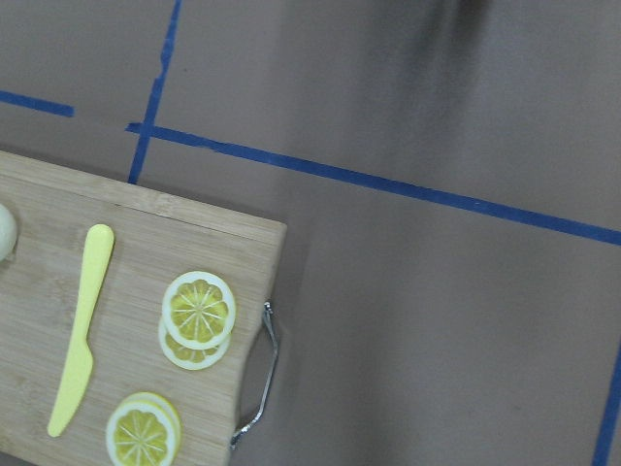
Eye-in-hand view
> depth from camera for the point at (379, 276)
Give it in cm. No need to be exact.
Around 35 centimetres
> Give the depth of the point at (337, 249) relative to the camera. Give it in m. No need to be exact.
Around 0.36 metres
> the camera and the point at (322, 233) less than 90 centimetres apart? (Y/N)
Y
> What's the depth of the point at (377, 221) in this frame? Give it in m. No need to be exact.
Around 0.35 metres
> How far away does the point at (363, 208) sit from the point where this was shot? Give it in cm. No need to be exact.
Around 36 centimetres
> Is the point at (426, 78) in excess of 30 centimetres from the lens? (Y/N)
Y
